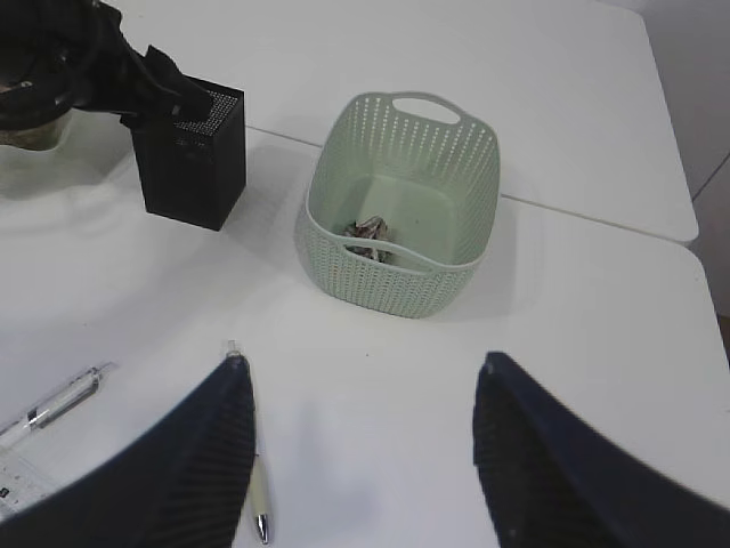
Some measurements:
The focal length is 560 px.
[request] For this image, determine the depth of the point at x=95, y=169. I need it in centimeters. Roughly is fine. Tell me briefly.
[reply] Around 55 cm.
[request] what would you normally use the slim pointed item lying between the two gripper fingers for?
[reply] writing
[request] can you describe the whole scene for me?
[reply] a white tabletop holds a pale green basket with small holes in its sides and a small crumpled brownish thing inside. to its left is a black box with a mesh-like top, with a dark mechanical arm part next to it. pen-like items lie nearer the camera, and two blurry black gripper fingers reach in from the bottom.
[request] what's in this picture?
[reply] it's a white table with a pale green basket, a black box and a few pen-like items on it, with dark gripper parts showing at the edges.
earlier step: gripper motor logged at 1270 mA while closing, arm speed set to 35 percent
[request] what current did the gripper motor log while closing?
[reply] 1270 mA
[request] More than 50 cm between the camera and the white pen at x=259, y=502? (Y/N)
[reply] N.
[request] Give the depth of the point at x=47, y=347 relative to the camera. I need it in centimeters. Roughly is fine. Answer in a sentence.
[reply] Its depth is about 42 cm.
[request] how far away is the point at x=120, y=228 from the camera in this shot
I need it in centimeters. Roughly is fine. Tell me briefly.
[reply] About 51 cm.
